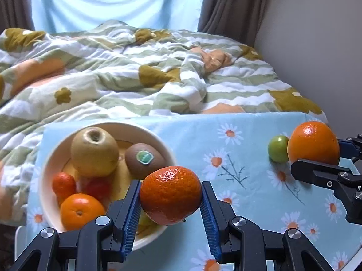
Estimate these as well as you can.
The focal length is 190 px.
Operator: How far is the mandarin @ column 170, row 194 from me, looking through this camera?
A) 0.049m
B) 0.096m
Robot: B
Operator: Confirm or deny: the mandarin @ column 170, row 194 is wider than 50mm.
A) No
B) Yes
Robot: A
